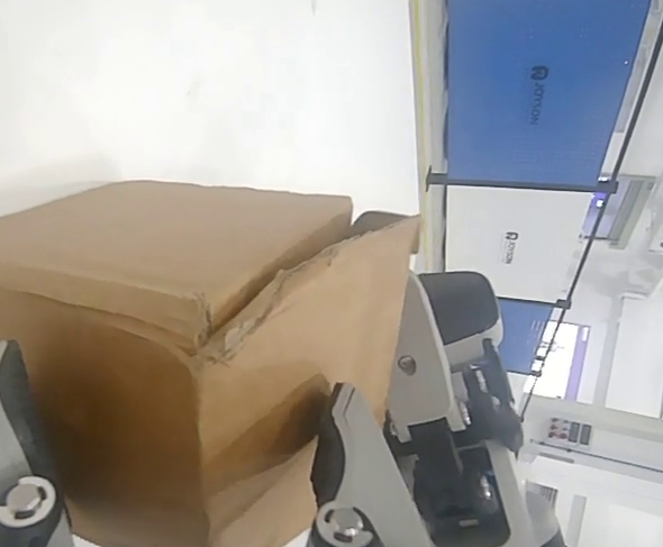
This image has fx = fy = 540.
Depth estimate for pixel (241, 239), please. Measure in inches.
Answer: I'd estimate 4.8 in.
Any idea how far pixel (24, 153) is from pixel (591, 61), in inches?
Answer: That's roughly 145.6 in.
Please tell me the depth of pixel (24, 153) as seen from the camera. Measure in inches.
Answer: It's roughly 5.7 in from the lens.
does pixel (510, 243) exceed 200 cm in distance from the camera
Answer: yep
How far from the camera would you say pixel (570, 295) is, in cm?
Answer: The camera is 508.6 cm from pixel (570, 295).
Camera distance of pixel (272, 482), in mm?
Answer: Maybe 119 mm.
